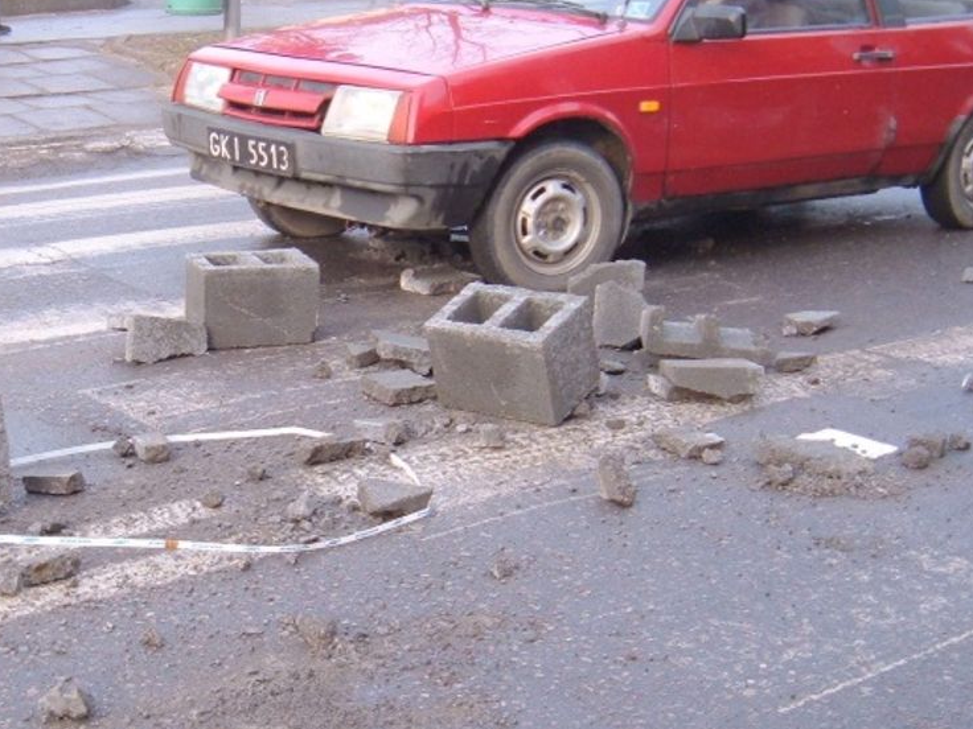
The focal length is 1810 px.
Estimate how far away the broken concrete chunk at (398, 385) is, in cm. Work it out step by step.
Endpoints: (360, 387), (435, 387)
Physical size ≈ 26.6 cm
Apparent size = 435 − 360 = 75 px
Distance = focal length × physical size / apparent size = 1810 × 26.6 / 75 = 641.9 cm
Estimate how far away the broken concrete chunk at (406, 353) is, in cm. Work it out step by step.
Endpoints: (374, 338), (430, 358)
Physical size ≈ 22.5 cm
Apparent size = √((430 − 374)² + (358 − 338)²) = 59 px
Distance = focal length × physical size / apparent size = 1810 × 22.5 / 59 = 690.3 cm
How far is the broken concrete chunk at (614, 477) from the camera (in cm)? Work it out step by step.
Endpoints: (605, 454), (625, 508)
Physical size ≈ 17.7 cm
Apparent size = √((625 − 605)² + (508 − 454)²) = 58 px
Distance = focal length × physical size / apparent size = 1810 × 17.7 / 58 = 552.4 cm
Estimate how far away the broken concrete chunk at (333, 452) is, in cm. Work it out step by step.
Endpoints: (302, 456), (366, 443)
Physical size ≈ 20.9 cm
Apparent size = √((366 − 302)² + (456 − 443)²) = 65 px
Distance = focal length × physical size / apparent size = 1810 × 20.9 / 65 = 582.0 cm
